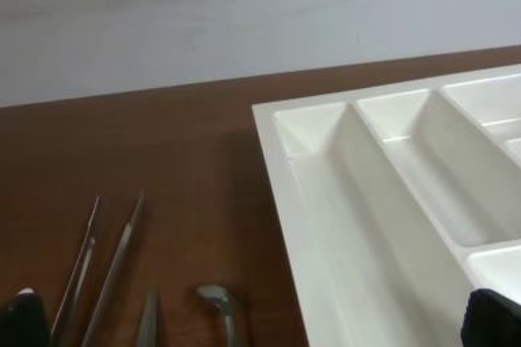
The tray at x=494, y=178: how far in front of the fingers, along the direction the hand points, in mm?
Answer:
About 224 millimeters.
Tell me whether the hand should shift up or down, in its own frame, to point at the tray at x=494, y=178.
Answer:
Down.
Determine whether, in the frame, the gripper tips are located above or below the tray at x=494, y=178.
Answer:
Below.
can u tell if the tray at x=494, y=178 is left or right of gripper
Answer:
Right.
